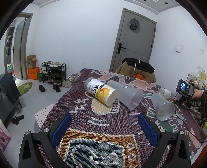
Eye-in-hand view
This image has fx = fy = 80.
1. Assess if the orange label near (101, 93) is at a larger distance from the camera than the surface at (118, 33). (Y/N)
N
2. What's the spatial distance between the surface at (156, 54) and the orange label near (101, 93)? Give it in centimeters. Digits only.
172.2
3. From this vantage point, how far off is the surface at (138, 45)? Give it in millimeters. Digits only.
1456
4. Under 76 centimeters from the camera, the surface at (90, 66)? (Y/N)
N
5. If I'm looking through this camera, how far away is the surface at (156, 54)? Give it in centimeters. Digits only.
131.2
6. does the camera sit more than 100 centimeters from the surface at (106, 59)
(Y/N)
Y
